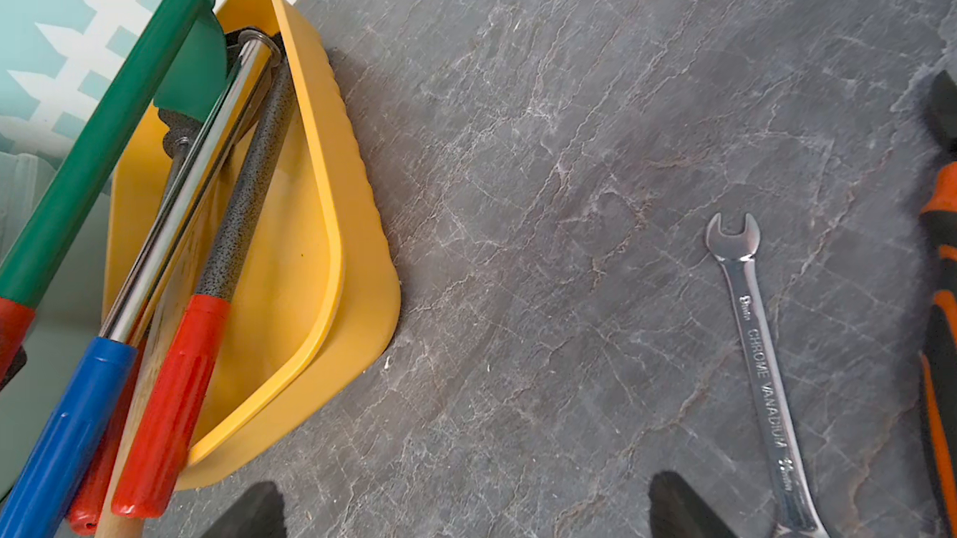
Need to know: does aligning with the wrench require a leftward move of the jaws? Reply YES or NO.
=> NO.
What is the depth gap between the gripper fingertips and the wrench, along the approach direction only? A rough figure will do.
=> 8 centimetres.
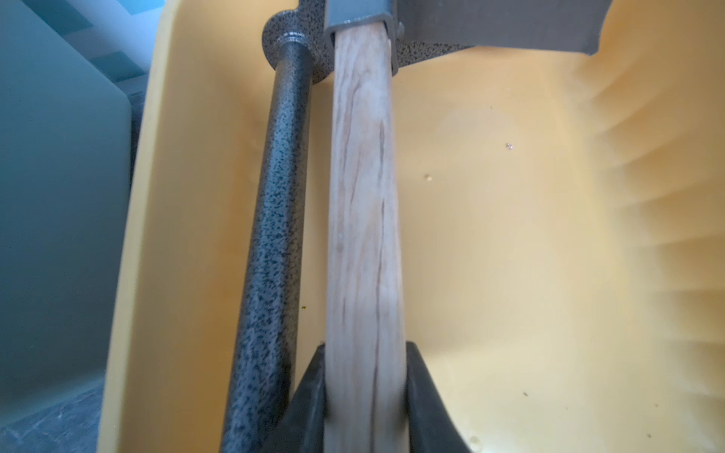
Need to know: does aligning with the speckled shaft near (275, 219) require a leftward move of the jaws? Reply YES or NO.
=> YES.
What is the depth gap between the gripper fingertips and the small hoe near (363, 196), along the approach direction only? A rough figure will do.
=> 1 centimetre.
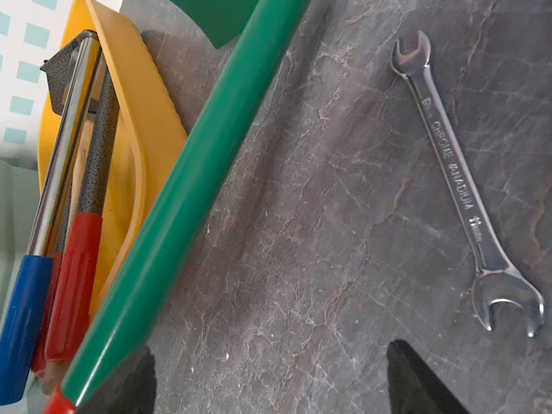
Need to know: does aligning with the hoe require a leftward move of the jaws? Reply YES or NO.
=> YES.
What is the depth gap between the gripper fingertips and the silver wrench, along the approach direction only? A rough figure will do.
=> 7 centimetres.
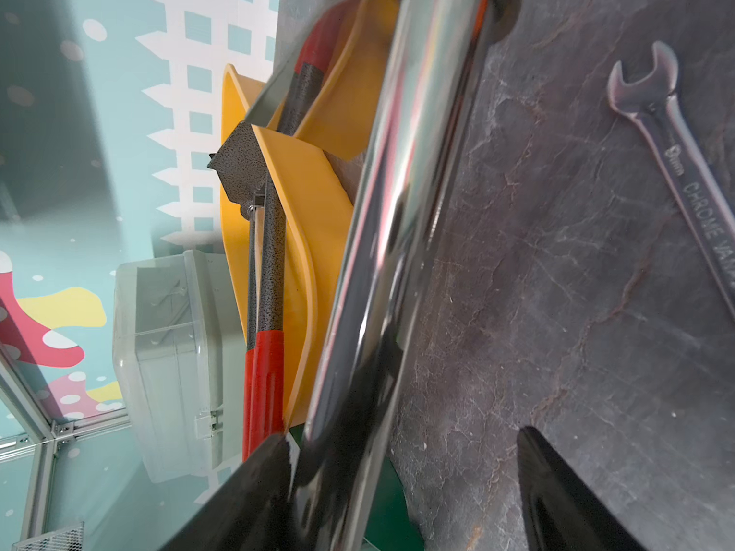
Need to know: does aligning with the wrench near (725, 234) require a leftward move of the jaws? Reply YES or NO.
=> NO.
What is the depth gap between the gripper fingertips and the wrench near (725, 234), along the approach direction only? A rough figure will do.
=> 3 centimetres.
